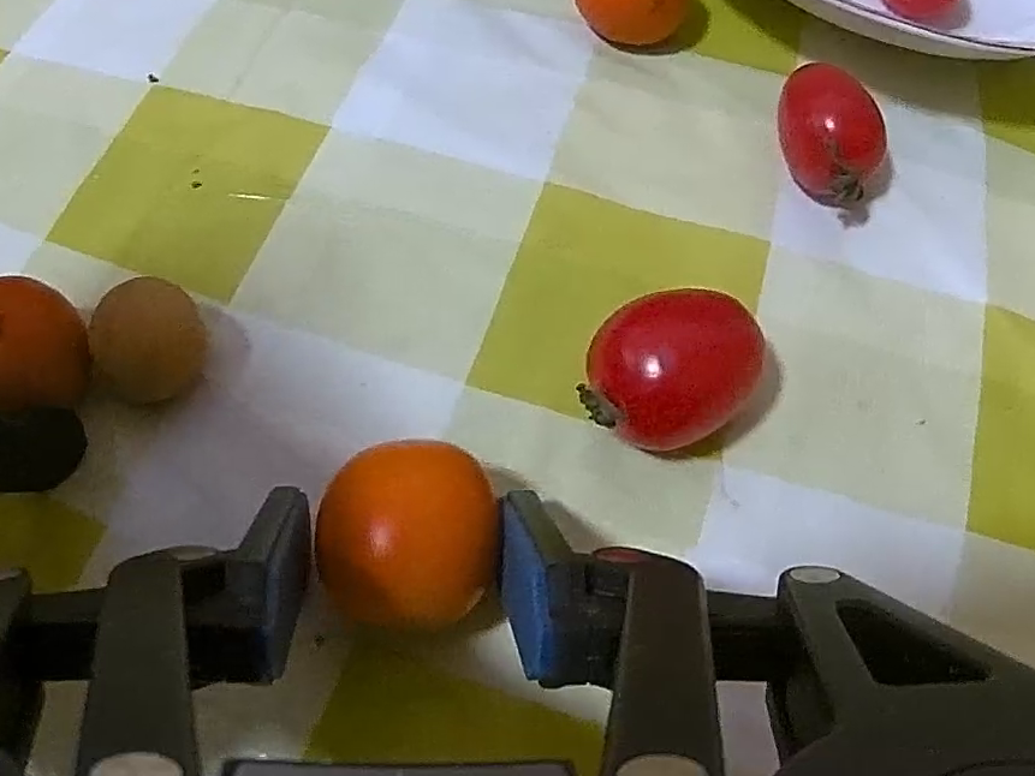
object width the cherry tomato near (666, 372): 3.5 centimeters
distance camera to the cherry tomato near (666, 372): 15.9 centimeters
